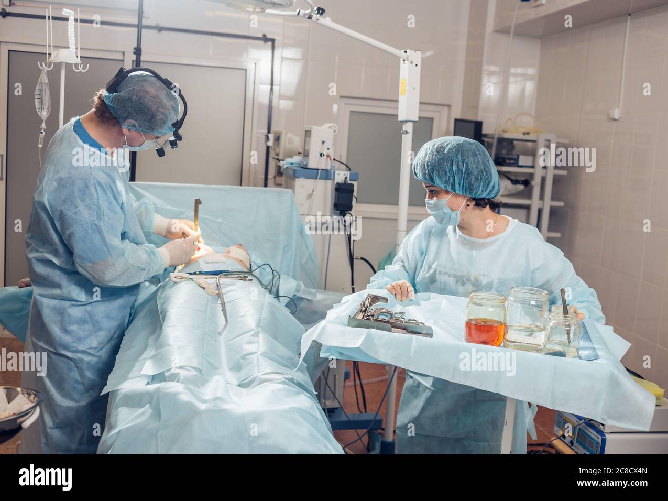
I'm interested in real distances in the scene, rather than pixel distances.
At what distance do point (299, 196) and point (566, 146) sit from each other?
186 centimetres

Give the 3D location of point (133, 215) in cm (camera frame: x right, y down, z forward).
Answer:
(-66, -12, 208)

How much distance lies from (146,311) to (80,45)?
2715 millimetres

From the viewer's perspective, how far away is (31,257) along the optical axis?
1.90 meters

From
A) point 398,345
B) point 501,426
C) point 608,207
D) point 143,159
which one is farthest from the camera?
point 143,159

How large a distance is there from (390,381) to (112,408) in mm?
1381

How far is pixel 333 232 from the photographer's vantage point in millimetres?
3082

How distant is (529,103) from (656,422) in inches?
102

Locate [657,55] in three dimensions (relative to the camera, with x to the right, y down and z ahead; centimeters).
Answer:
(165, -100, 321)

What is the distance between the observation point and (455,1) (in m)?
4.45

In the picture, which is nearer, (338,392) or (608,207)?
(338,392)

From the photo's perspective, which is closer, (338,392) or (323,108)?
(338,392)

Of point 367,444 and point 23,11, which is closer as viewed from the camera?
point 367,444

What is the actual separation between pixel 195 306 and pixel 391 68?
9.88 feet

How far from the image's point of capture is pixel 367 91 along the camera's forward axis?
4.43 m

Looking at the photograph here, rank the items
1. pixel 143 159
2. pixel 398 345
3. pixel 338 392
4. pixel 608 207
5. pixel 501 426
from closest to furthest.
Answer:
1. pixel 398 345
2. pixel 501 426
3. pixel 338 392
4. pixel 608 207
5. pixel 143 159

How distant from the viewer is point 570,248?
3982mm

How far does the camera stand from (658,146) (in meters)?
3.17

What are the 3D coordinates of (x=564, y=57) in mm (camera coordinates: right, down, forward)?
(1498, -1251, 4080)

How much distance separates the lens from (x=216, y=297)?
210 centimetres

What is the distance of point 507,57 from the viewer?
13.9ft

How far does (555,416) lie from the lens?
10.1ft

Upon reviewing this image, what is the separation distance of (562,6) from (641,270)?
5.00 feet
